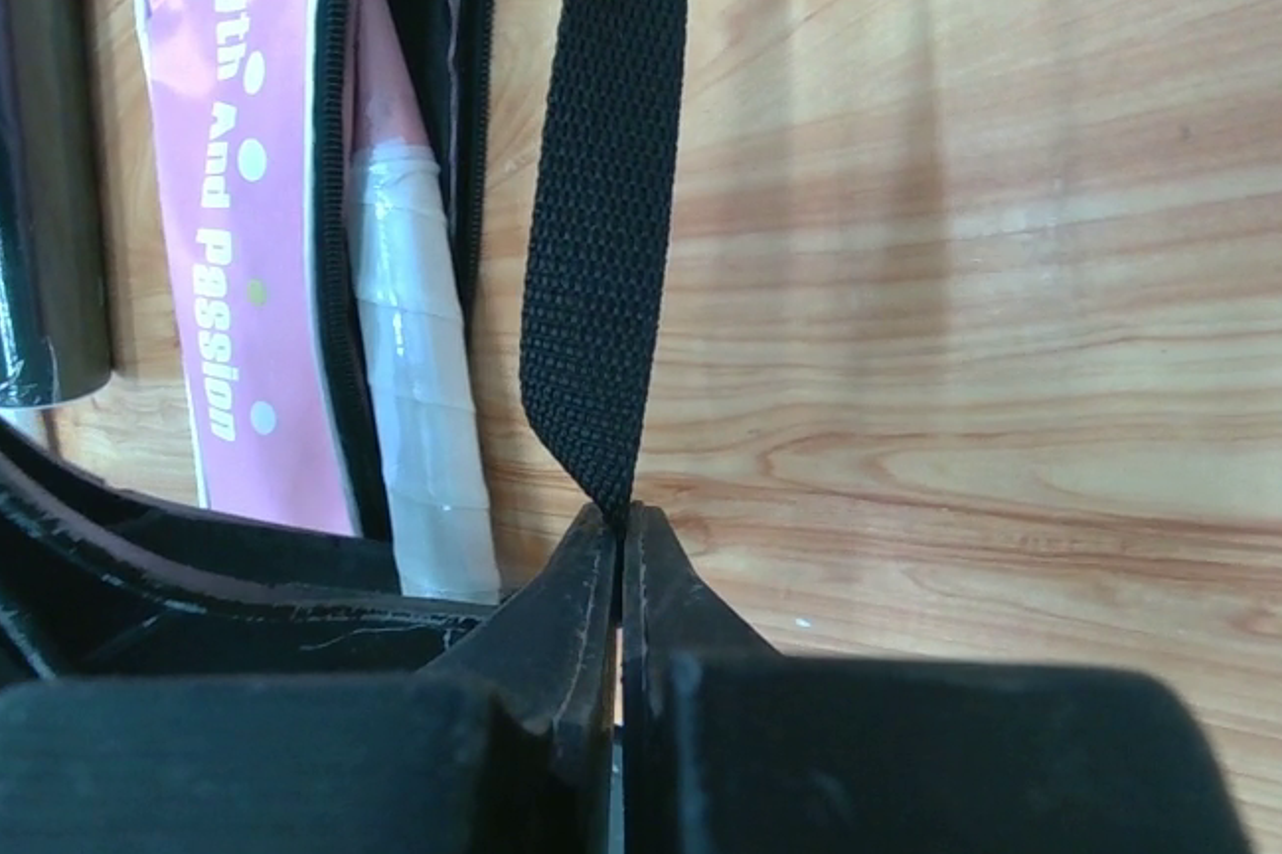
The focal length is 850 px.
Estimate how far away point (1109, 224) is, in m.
0.12
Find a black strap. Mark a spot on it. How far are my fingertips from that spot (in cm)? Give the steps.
Where the fingertips would meet: at (587, 527), depth ≈ 14.9 cm
Black strap: at (615, 87), depth ≈ 12.0 cm
Forward = object depth − fingertip depth = 12.0 − 14.9 = -2.9 cm
Right of the fingertips ≈ 0.5 cm
Down from the fingertips ≈ -6.6 cm
Total distance = √(forward² + right² + down²) = √((-2.9)² + 0.5² + (-6.6)²) = 7.2 cm
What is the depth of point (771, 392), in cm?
17.0
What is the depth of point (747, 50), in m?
0.16
